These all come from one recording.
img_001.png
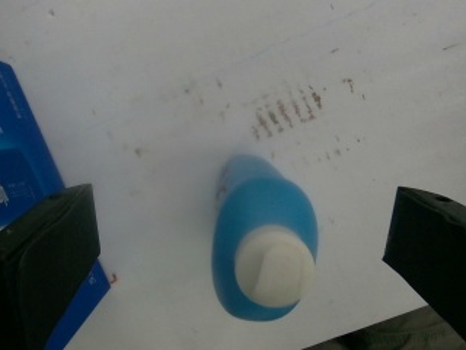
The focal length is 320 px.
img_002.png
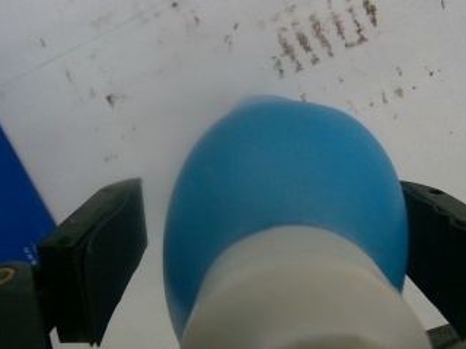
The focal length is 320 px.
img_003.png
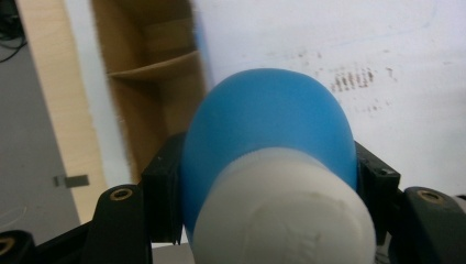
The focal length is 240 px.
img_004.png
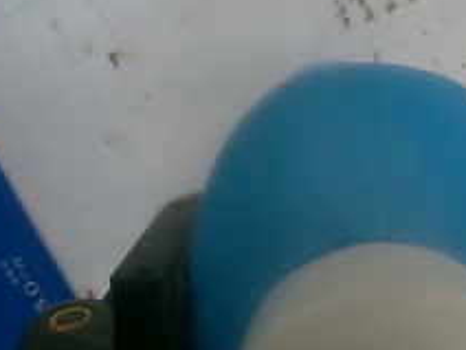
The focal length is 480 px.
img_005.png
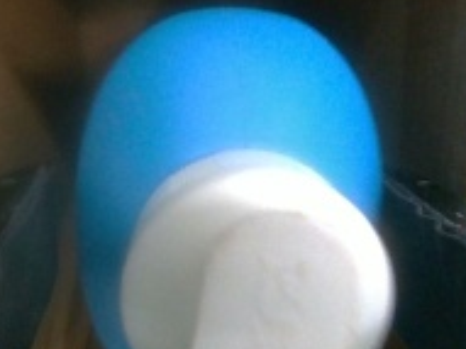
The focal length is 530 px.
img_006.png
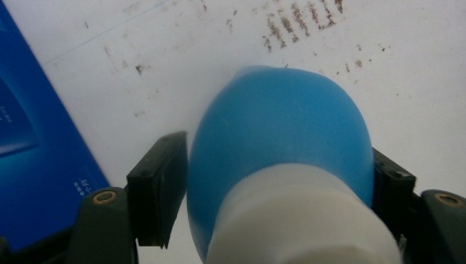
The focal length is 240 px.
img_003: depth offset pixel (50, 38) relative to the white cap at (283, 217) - 354 mm
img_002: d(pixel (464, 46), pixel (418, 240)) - 182 mm
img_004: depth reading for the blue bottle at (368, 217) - 69 mm
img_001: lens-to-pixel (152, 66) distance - 299 mm
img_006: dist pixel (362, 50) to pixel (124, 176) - 255 mm
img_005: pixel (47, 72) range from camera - 167 mm
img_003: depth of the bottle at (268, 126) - 72 mm
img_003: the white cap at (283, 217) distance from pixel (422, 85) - 485 mm
